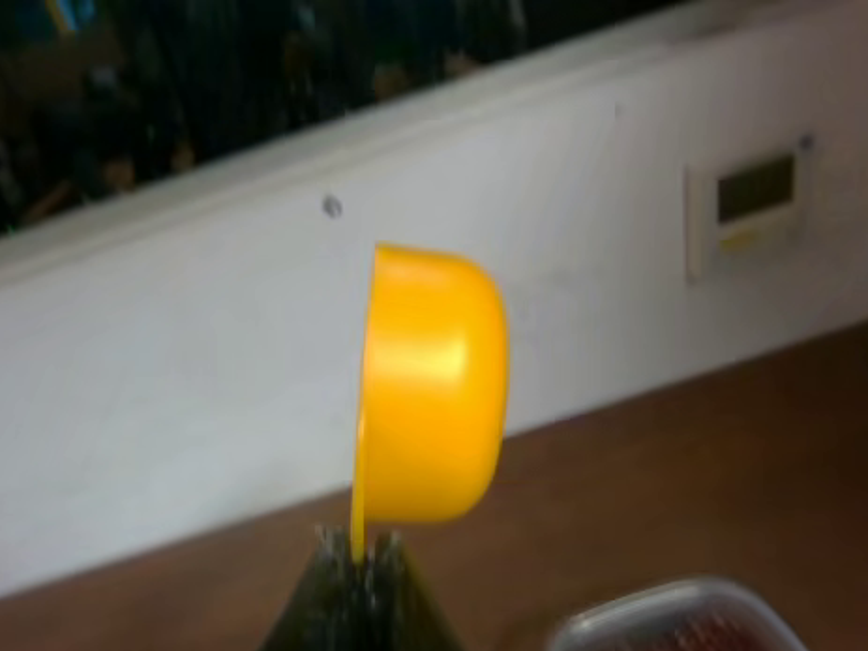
Prompt: How far away does the small yellow plastic scoop sit from the point where this was shot (mm)? Format: JSON
Response: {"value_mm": 91}

Prompt: how wide would u say the wall controller is
Measure in mm. Format: JSON
Response: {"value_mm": 127}

Prompt: Distance of the wall controller from the lens (mm)? Format: JSON
Response: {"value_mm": 599}

Prompt: dist the small yellow plastic scoop near [435, 353] to the wall controller near [747, 190] (mm)? Format: JSON
Response: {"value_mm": 642}

